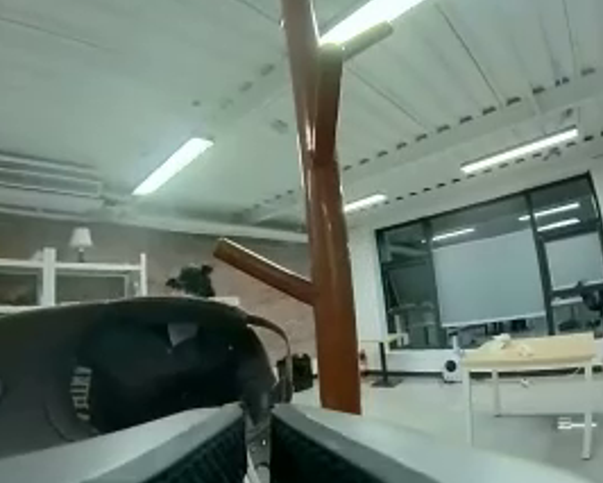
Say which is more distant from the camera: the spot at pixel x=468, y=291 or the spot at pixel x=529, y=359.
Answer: the spot at pixel x=468, y=291
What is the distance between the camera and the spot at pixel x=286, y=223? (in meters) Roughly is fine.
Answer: 5.5 meters
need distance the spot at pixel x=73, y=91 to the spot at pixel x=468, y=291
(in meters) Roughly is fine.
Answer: 5.4 meters
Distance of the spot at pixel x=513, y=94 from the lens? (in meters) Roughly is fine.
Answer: 2.7 meters
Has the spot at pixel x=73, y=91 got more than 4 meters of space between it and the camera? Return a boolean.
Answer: false
